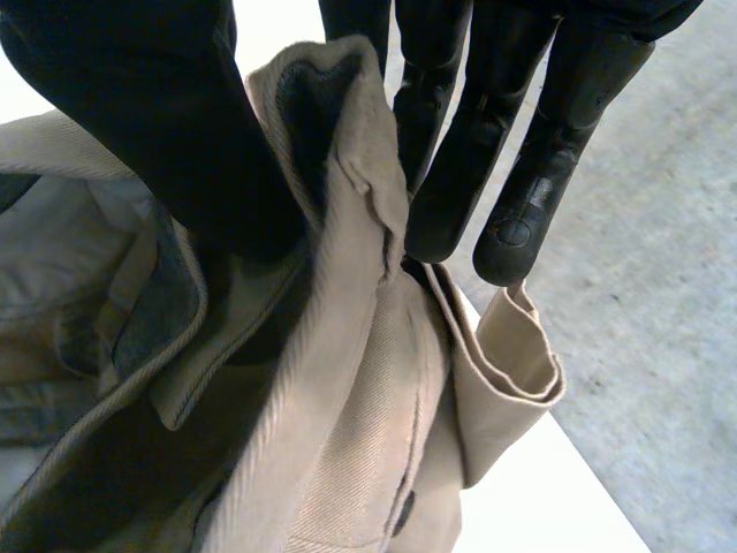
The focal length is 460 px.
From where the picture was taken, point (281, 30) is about 827 mm away.
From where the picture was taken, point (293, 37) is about 844 mm away.
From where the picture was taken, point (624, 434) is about 590 mm away.
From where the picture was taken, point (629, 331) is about 596 mm away.
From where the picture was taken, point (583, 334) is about 627 mm away.
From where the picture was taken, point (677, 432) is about 558 mm away.
